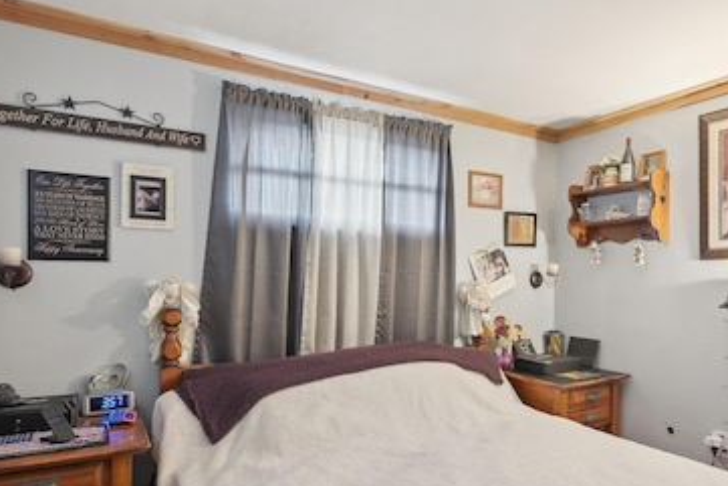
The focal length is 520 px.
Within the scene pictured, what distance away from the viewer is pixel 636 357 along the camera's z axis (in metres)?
3.07

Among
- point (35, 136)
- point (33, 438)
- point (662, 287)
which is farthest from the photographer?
point (662, 287)

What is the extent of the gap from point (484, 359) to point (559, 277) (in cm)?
112

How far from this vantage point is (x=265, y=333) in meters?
2.63

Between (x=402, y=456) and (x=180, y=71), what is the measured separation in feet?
6.64

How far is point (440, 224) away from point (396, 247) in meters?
0.33

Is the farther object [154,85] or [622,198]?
[622,198]

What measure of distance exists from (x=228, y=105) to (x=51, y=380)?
4.77 feet

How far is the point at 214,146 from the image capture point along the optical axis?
265cm

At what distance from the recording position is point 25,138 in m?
2.33

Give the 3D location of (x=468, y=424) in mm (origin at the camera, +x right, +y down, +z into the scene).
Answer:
(506, 870, 2378)

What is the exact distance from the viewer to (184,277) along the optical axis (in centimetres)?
256

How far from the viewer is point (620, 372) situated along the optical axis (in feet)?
10.4

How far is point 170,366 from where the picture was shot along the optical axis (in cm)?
239

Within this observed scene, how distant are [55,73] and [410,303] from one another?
1.99 meters

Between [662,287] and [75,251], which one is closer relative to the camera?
[75,251]

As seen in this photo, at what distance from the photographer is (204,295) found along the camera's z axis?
2.56m

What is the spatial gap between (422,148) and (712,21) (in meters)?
1.53

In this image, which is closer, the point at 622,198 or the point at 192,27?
the point at 192,27

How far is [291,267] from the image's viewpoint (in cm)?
273

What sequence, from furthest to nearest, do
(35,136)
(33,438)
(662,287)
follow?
(662,287), (35,136), (33,438)

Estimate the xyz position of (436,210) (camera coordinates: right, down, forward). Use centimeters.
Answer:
(45, -18, 313)

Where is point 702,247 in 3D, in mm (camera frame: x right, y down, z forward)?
(1899, 30, 2761)
